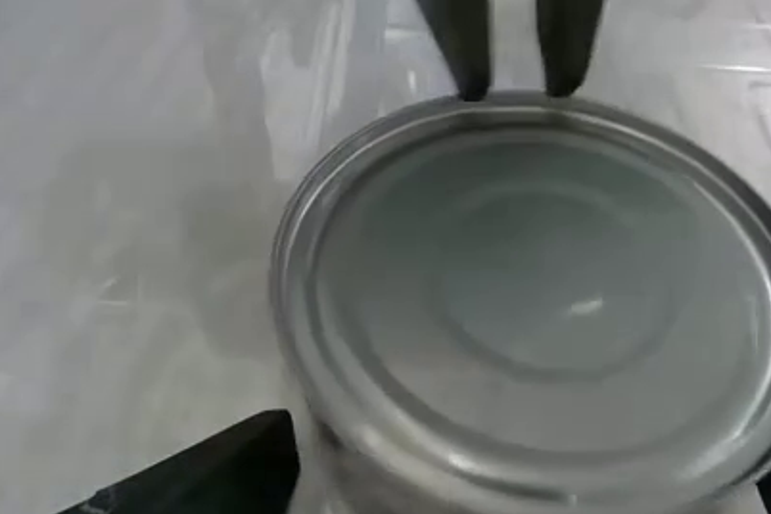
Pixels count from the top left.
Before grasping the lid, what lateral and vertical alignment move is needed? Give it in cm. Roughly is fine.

Right: 0 cm, up: 3 cm.

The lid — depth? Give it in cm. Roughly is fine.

Approx. 9 cm.

